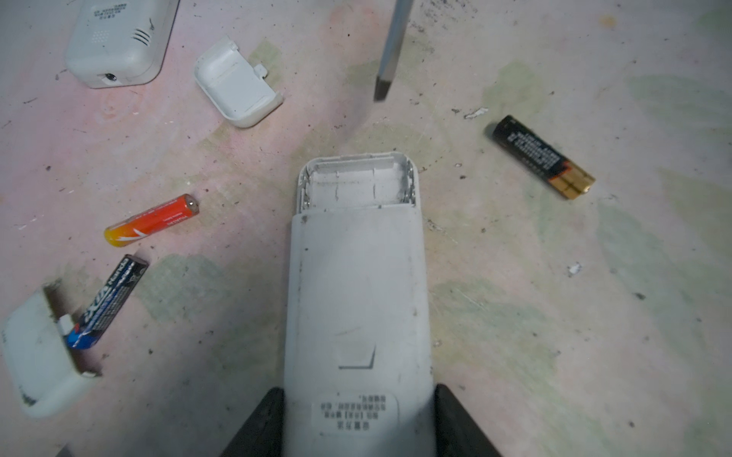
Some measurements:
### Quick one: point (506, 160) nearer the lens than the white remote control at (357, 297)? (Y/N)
N.

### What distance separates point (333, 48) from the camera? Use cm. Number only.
14.8

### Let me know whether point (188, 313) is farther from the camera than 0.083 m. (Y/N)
Y.

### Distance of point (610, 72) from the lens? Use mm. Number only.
123

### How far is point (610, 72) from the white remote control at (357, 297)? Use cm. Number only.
15.7

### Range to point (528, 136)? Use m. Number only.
0.113

